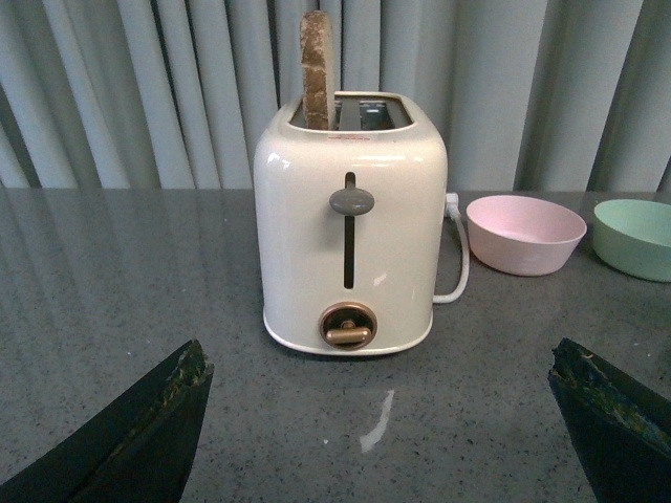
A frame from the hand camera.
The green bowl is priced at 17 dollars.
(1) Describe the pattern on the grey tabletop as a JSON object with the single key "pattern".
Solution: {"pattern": "speckled"}
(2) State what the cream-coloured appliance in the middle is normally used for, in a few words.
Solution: Toasting bread
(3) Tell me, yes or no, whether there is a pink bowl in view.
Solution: Yes
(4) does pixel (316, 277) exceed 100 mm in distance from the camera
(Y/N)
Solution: Y.
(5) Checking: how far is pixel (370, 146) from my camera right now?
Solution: About 241 mm.
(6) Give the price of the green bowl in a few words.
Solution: 17 dollars
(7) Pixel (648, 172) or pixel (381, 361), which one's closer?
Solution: Pixel (381, 361).
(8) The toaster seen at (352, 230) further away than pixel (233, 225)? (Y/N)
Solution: N.
